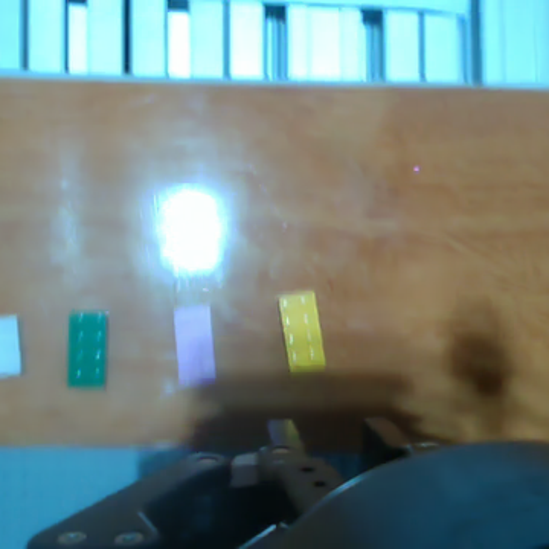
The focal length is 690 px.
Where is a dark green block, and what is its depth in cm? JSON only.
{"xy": [89, 321], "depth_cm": 30.0}
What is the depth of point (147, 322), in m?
0.309
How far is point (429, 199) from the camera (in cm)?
31.4
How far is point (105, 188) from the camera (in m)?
0.312
